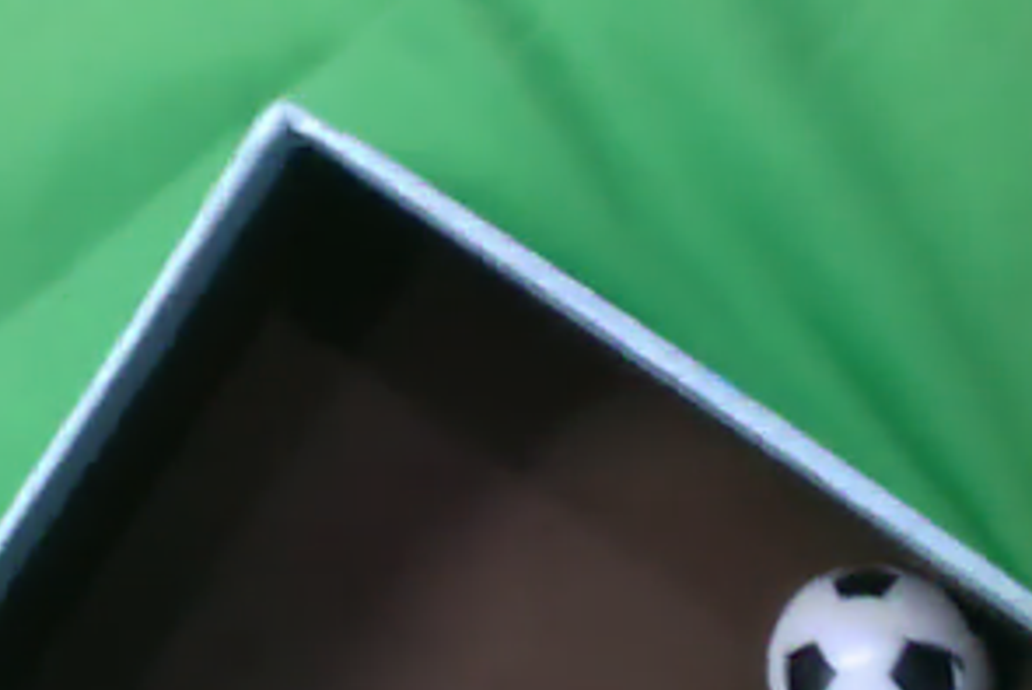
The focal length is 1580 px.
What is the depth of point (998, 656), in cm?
25.7
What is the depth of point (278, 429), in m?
0.29
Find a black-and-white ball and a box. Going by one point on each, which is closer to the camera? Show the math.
Black-and-white ball: at (876, 663), depth ≈ 24.8 cm
Box: at (411, 541), depth ≈ 28.8 cm
Compare the depths: 24.8 < 28.8
Answer: black-and-white ball
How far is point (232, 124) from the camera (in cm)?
29.3
